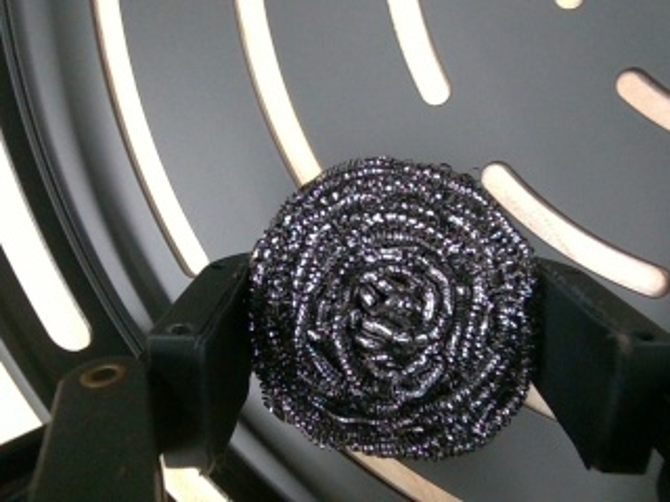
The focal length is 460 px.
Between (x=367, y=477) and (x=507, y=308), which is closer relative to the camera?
(x=507, y=308)

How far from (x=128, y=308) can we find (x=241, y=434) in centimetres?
4.9

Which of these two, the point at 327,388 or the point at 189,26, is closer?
the point at 327,388

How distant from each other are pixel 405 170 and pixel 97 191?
9.8cm

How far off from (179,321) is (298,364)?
0.065ft

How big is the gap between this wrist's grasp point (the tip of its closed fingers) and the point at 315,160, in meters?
0.038

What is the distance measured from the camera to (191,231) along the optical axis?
0.430 feet

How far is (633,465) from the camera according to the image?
6.5 centimetres

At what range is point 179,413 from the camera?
0.216 ft

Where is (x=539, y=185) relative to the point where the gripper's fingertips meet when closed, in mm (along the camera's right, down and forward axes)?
(44, -24, 8)

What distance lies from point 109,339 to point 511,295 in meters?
0.115

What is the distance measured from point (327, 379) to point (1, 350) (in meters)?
0.069

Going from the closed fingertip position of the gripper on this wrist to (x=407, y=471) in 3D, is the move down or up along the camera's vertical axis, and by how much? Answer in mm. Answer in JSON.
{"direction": "down", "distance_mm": 58}

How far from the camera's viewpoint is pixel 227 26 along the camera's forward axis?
0.124 meters

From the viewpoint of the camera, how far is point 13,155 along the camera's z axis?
0.133m

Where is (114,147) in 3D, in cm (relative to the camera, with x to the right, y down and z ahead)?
(-6.3, -3.0, 13.0)

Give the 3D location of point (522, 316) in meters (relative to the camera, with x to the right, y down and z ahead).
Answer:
(0.031, 0.011, 0.075)

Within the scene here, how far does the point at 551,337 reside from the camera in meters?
0.077

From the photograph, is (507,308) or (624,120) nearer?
(507,308)

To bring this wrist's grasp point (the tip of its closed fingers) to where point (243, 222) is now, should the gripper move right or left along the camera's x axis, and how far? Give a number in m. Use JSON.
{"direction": "left", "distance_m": 0.036}

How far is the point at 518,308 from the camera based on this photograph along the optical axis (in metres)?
0.075

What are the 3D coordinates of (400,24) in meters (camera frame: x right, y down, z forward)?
(0.018, -0.060, 0.120)

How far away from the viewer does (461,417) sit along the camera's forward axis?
73 millimetres

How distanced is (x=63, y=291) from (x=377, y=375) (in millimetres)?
109

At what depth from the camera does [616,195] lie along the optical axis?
0.389 feet
